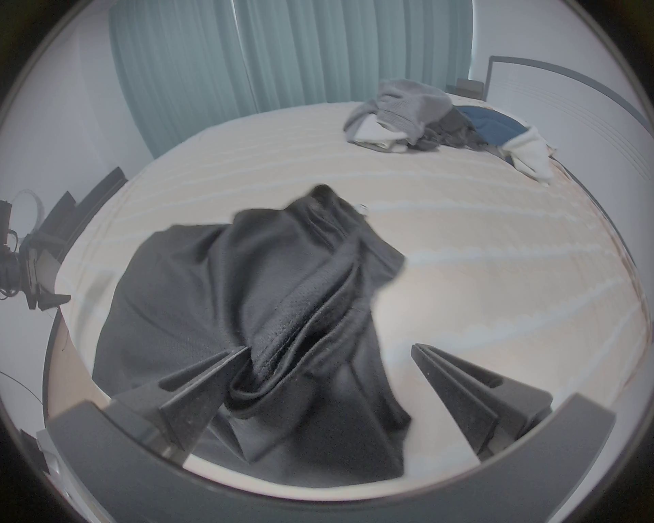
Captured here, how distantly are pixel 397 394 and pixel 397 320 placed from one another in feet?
0.160

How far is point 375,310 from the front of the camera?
12.1 cm

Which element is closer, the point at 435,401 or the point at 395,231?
the point at 435,401

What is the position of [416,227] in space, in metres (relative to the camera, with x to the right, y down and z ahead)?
(0.092, -0.035, 0.167)

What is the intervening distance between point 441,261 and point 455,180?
0.173 m

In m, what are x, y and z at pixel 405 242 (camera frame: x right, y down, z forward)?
(0.074, -0.018, 0.157)

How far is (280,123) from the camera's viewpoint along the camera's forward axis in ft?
1.829

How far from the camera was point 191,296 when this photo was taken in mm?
122

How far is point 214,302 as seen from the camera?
0.374 feet

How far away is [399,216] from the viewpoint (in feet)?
0.586

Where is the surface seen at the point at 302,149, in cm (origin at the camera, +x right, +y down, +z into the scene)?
(-4.8, -23.1, 32.4)

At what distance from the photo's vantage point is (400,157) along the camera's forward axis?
10.64 inches

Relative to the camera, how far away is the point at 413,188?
0.208 meters

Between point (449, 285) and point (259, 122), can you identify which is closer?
point (449, 285)

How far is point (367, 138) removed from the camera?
0.921 ft

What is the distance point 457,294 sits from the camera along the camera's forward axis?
121 millimetres

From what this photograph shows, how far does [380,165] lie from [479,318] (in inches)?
9.72

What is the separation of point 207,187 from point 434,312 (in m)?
0.384

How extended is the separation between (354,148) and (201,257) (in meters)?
0.317

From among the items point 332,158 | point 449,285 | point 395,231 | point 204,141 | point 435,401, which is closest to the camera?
point 435,401

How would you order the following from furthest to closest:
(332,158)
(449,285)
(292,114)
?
(292,114) > (332,158) > (449,285)

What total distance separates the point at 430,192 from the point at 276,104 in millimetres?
1621

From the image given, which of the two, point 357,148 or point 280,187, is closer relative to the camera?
point 280,187
